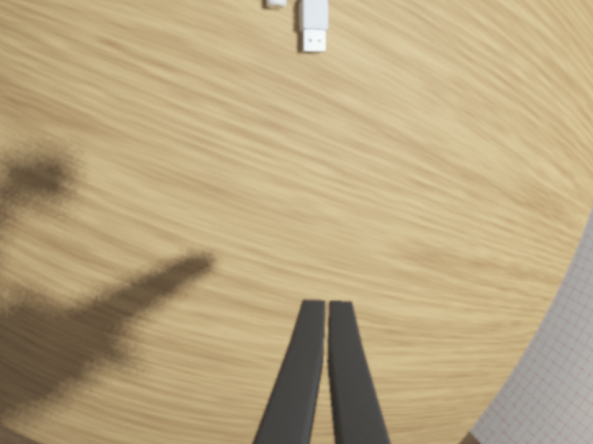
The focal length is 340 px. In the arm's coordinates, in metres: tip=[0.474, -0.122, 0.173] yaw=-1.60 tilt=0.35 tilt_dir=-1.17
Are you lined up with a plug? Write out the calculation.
Plug: pixel (313, 21)
Going straight down, the gripper lands at: (276, 216)
Error right in the picture ≈ 0.016 m
Error up in the picture ≈ 0.112 m
Picture right, in the arm's axes = (cos(yaw), sin(yaw)) = (cos(-1.60), sin(-1.60)) = (-0.029, -1.000)
Picture up, in the arm's axes = (-sin(yaw), cos(yaw)) = (1.000, -0.029)
Move = error right × picture right + error up × picture up = 0.016 × (-0.029, -1.000) + 0.112 × (1.000, -0.029) = (0.112, -0.019) m
Target = tip + move = (0.474, -0.122) + (0.112, -0.019) = (0.586, -0.141) m
Distance to move = √(0.112² + (-0.019)²) = 0.114 m
Lined up (within 0.02 m)? 0.114 ≥ 0.02, so no
